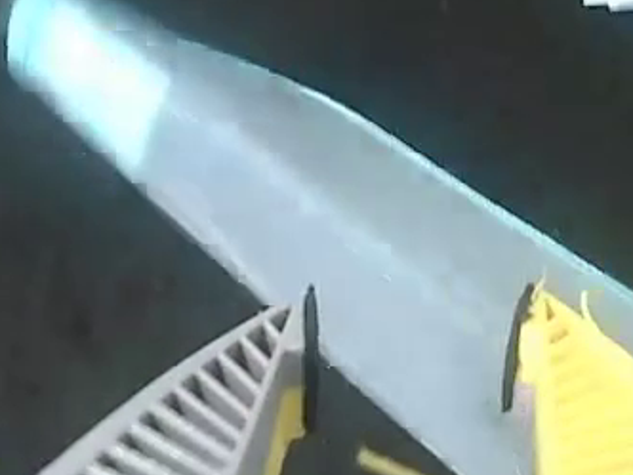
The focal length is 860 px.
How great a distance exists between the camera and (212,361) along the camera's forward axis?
0.118 meters

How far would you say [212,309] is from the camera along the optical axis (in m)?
0.331

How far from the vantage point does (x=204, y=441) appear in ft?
0.339

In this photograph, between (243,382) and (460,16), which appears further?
(460,16)

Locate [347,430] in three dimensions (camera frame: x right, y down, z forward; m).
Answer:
(0.011, 0.063, 0.291)

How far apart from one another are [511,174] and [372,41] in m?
0.091

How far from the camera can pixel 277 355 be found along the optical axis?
11.8cm

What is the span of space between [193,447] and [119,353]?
24.3 cm

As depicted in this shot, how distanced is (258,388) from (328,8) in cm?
28.9

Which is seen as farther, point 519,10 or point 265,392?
point 519,10

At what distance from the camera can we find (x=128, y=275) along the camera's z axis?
13.87 inches

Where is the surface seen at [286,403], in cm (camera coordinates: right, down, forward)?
(-0.4, 2.2, 12.0)

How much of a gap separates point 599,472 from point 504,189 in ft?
0.718

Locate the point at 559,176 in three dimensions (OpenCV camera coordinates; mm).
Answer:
(86, -21, 301)

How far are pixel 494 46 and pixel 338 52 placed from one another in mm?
68

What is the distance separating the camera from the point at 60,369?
13.59 inches

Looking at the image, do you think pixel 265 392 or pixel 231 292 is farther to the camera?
pixel 231 292

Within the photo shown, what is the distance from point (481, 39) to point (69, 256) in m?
0.189

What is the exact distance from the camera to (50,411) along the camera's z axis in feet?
1.111

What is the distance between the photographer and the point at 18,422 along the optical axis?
342 millimetres

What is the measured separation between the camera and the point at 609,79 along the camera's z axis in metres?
0.310
